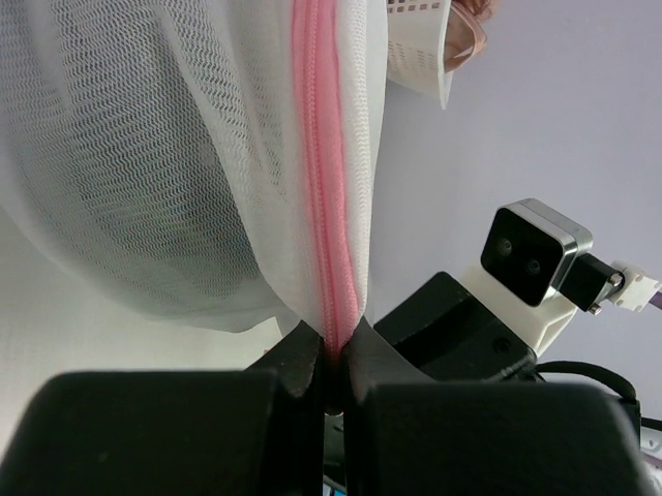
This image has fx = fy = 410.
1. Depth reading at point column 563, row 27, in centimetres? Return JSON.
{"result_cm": 66.2}
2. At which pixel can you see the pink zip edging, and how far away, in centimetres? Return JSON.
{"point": [324, 196], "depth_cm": 9.9}
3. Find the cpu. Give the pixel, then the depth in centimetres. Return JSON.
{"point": null, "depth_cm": null}
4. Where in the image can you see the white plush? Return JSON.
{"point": null}
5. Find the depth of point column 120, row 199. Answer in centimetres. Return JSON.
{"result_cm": 13.2}
